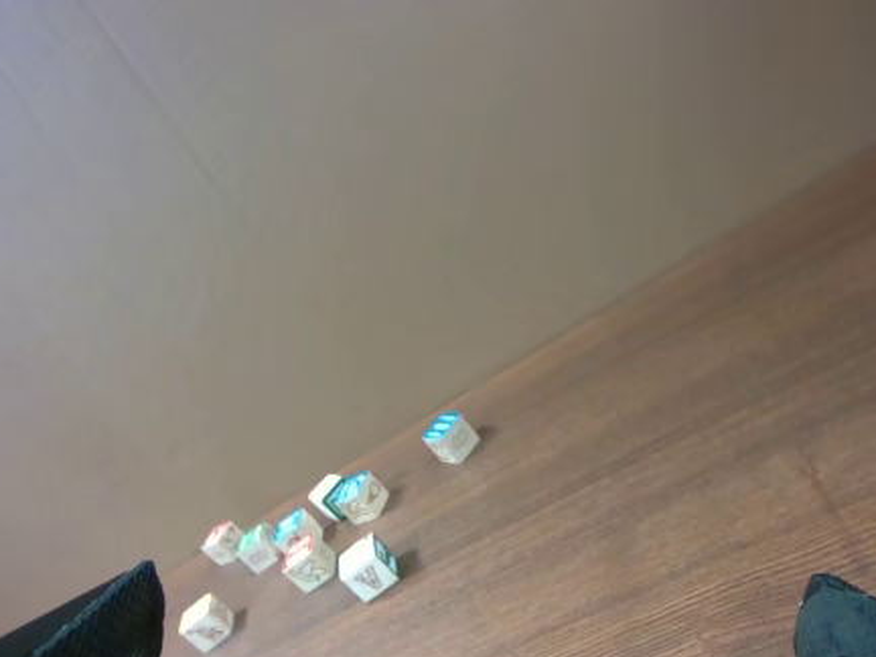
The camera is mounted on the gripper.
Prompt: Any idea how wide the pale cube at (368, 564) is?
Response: about 40 millimeters

